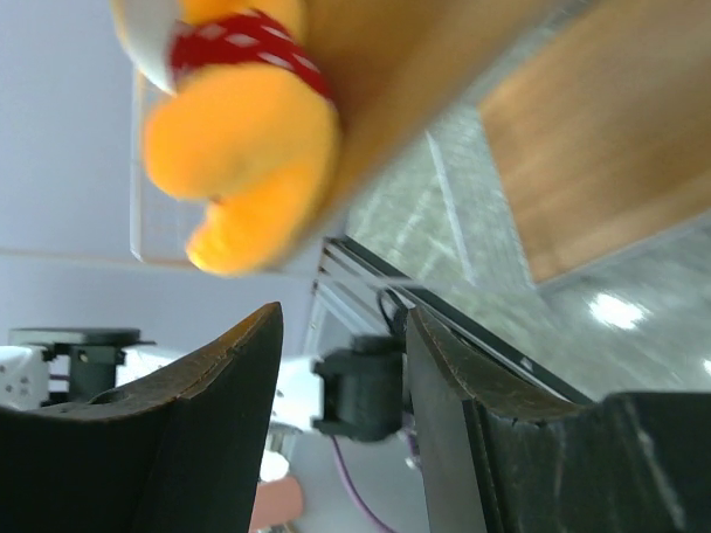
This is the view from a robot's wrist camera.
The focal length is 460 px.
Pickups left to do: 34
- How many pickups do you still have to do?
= 34 pickups
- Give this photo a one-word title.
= Plush
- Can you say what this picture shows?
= A tilted view past two dark gripper fingers shows a blurry orange-yellow soft toy with a red and white patterned band beside a wooden surface, with a black and white robot arm and a grey floor beyond.
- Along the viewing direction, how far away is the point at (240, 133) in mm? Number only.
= 147
